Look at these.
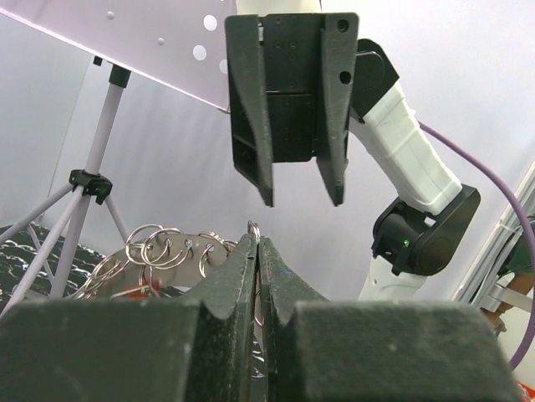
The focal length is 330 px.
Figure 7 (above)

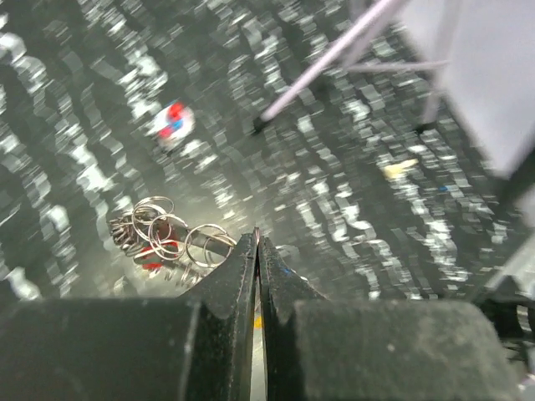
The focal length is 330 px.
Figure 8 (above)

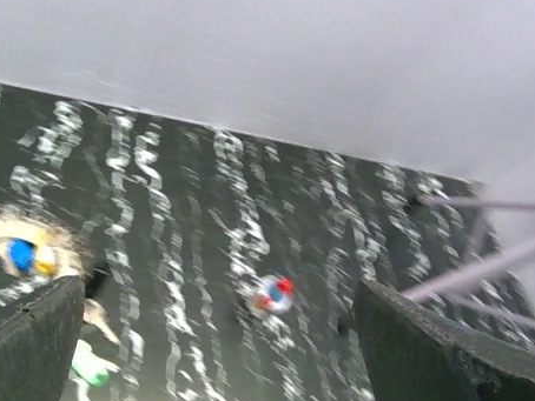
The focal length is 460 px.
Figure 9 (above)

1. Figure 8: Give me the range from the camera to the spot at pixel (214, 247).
approx. 16.3 inches
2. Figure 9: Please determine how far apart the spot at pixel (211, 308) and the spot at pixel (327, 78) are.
approx. 14.8 inches
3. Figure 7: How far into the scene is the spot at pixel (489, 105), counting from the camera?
approx. 27.0 inches
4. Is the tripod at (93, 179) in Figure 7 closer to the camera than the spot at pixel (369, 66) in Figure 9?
yep
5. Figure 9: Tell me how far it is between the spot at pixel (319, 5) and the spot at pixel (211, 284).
approx. 14.6 inches
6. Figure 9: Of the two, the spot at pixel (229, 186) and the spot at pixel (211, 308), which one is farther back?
the spot at pixel (229, 186)
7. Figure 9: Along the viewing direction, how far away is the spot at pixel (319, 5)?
approx. 23.3 inches
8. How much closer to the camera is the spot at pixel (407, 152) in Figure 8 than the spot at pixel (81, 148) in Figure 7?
8.4 inches
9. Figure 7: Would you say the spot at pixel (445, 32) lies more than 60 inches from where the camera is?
nope
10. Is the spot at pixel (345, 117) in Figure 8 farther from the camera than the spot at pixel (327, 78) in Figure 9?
nope
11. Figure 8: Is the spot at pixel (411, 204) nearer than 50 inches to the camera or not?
yep
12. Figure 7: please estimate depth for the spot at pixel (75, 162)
approx. 32.4 inches
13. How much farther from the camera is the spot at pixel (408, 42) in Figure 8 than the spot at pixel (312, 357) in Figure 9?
5.6 inches
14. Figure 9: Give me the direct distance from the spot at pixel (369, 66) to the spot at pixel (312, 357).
approx. 16.5 inches
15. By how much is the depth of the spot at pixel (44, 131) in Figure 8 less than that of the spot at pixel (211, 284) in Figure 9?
7.0 inches
